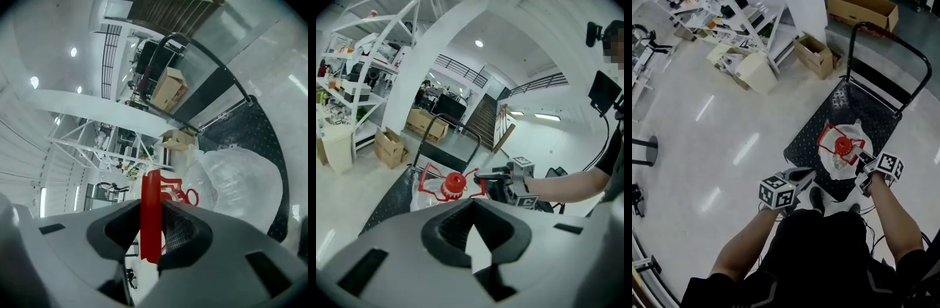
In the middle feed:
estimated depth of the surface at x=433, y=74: 5.5 m.
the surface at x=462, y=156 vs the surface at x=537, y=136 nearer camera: The surface at x=462, y=156.
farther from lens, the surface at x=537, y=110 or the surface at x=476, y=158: The surface at x=537, y=110.
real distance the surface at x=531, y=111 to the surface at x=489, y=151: 3.1 m.
